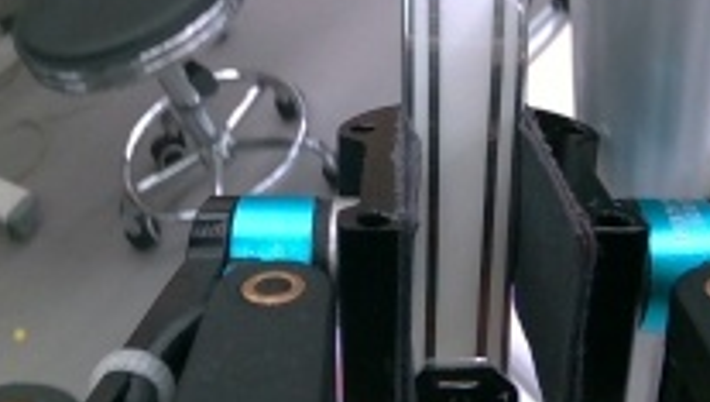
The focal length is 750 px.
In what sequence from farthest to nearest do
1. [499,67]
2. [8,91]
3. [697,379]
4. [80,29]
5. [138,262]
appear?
[8,91] → [138,262] → [80,29] → [499,67] → [697,379]

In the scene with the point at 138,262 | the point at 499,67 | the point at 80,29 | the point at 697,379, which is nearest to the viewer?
the point at 697,379

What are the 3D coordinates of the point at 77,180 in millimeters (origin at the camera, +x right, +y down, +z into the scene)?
(-534, -43, 1453)

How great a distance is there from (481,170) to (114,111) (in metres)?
1.569

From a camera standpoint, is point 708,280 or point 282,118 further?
point 282,118

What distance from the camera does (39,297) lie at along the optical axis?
1.285 metres

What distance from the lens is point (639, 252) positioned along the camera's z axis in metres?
0.078

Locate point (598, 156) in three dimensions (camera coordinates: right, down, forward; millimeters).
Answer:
(30, -6, 90)

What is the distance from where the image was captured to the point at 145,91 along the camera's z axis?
5.210ft

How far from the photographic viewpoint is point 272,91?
1369 millimetres

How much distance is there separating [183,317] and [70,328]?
124.5 cm

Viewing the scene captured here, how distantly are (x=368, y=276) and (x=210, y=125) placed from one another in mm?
1135

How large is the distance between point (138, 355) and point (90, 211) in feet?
4.569

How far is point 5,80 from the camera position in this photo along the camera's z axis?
5.743 feet

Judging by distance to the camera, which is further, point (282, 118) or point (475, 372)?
point (282, 118)

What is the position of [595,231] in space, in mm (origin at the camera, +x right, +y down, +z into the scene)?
(26, 3, 78)

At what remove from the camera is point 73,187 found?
144.5 centimetres

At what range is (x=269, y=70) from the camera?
1.530 m

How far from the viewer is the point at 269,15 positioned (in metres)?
1.663

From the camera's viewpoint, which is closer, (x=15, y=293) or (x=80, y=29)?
(x=80, y=29)

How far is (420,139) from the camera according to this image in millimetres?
90

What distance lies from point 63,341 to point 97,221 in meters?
0.239
